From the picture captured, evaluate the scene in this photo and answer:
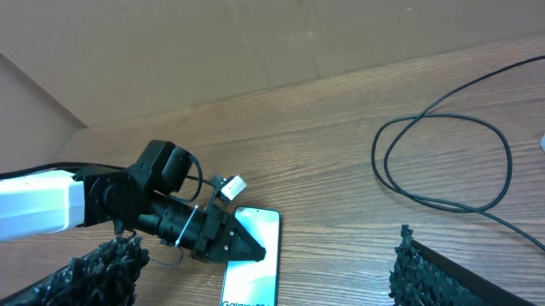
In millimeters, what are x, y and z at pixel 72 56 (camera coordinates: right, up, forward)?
(-517, 251, 718)

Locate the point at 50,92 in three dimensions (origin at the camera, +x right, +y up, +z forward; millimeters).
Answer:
(-673, 183, 840)

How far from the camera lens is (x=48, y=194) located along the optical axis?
0.865ft

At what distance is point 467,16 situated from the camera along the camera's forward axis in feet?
1.681

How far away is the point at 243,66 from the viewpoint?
66.9cm

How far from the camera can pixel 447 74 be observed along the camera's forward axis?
52.9 centimetres

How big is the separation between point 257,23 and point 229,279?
19.42 inches

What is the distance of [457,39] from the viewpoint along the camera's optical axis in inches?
21.53

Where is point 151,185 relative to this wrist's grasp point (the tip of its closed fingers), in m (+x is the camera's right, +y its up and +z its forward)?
(-0.156, -0.010, 0.267)

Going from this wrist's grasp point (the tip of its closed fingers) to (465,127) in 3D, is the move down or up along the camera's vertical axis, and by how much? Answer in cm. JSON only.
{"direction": "up", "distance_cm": 7.4}

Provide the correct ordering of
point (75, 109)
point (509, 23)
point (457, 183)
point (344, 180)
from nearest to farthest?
point (457, 183)
point (344, 180)
point (509, 23)
point (75, 109)

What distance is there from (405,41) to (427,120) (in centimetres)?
19.2

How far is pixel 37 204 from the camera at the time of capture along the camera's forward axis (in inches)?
10.15

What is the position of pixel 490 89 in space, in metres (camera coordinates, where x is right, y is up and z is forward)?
(0.382, 0.108, 0.473)

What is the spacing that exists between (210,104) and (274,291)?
52.7 centimetres

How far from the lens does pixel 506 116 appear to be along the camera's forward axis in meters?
0.432

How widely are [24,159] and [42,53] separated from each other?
334 mm

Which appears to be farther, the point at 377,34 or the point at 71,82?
the point at 71,82

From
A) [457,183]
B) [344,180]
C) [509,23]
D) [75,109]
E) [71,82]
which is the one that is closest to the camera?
[457,183]

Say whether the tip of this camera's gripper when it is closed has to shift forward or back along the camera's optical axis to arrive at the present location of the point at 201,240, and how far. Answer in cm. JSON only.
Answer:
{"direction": "forward", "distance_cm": 26.4}

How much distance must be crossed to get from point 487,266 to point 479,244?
0.027 m

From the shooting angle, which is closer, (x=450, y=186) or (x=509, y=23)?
(x=450, y=186)

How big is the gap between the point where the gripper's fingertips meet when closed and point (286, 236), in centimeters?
36.2

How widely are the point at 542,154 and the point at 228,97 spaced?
63.3 centimetres

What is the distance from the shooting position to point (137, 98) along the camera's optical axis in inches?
31.66

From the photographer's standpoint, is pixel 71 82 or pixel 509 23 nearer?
pixel 509 23

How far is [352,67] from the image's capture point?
629mm
